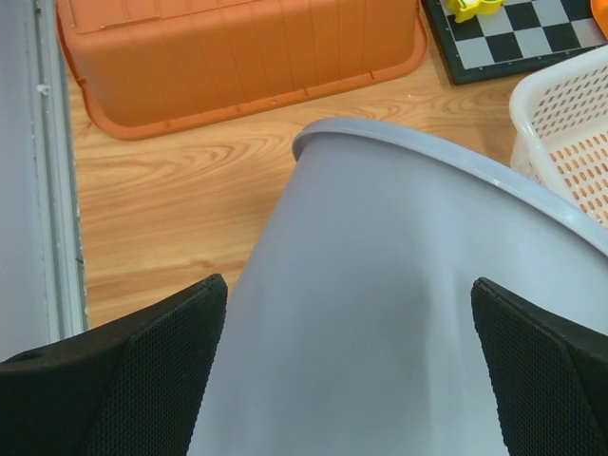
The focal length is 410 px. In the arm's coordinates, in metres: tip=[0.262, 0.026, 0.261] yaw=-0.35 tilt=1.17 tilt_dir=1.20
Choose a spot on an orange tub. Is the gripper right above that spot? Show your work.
Orange tub: pixel (183, 64)
Going straight down, the gripper lands at: (345, 293)
Error right in the picture ≈ -0.150 m
Error up in the picture ≈ 0.230 m
Picture right, in the arm's axes = (cos(yaw), sin(yaw)) = (cos(-0.35), sin(-0.35)) = (0.939, -0.343)
Picture up, in the arm's axes = (-sin(yaw), cos(yaw)) = (0.343, 0.939)
Move = error right · picture right + error up · picture up = -0.150 · (0.939, -0.343) + 0.230 · (0.343, 0.939) = (-0.062, 0.267) m
Target = tip + move = (0.262, 0.026) + (-0.062, 0.267) = (0.200, 0.293) m
Length of the move = √((-0.062)² + 0.267²) = 0.274 m
Lined up (within 0.02 m)? 0.274 ≥ 0.02, so no
